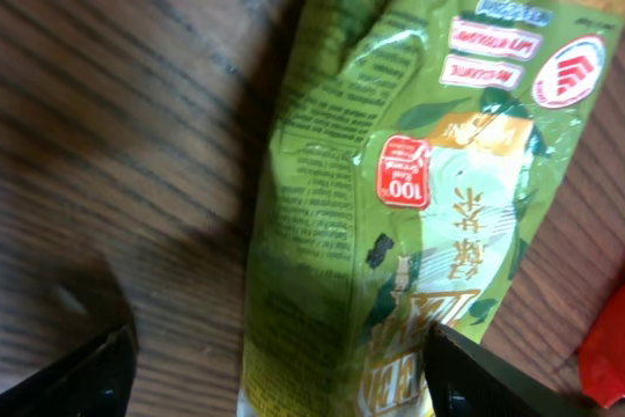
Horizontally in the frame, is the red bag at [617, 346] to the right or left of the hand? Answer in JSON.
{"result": "right"}
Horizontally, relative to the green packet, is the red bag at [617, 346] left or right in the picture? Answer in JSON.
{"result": "right"}
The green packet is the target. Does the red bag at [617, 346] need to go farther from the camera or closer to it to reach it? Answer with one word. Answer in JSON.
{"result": "closer"}
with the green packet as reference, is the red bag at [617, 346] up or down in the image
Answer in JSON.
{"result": "down"}
